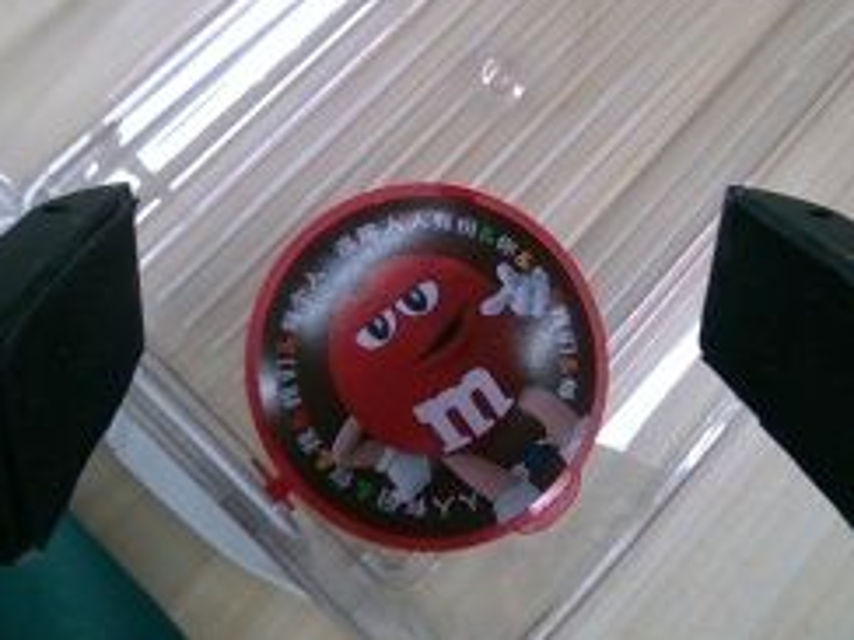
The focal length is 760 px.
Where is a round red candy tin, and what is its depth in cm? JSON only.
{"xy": [428, 351], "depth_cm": 13.1}
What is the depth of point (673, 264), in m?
0.223
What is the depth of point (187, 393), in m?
0.207
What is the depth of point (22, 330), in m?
0.072
